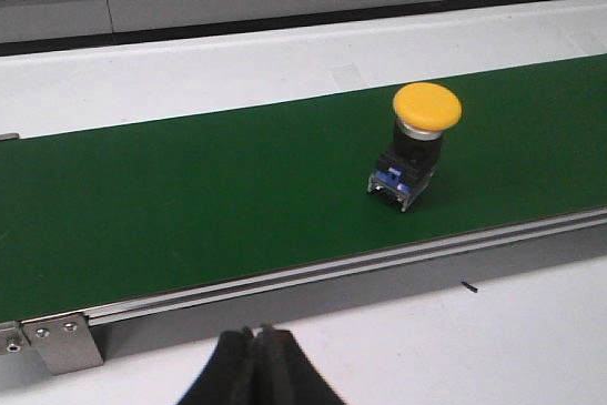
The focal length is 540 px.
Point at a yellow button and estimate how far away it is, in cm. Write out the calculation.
Location: (425, 105)
Edges: (393, 107), (461, 107)
Size in pixels = 461 - 393 = 68 px
True size ≈ 3.7 cm
Depth = focal length · true size / size in pixels = 540 · 3.7 / 68 = 29.4 cm
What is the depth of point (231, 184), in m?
0.37
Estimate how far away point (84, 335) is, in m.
0.33
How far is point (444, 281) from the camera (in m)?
0.41
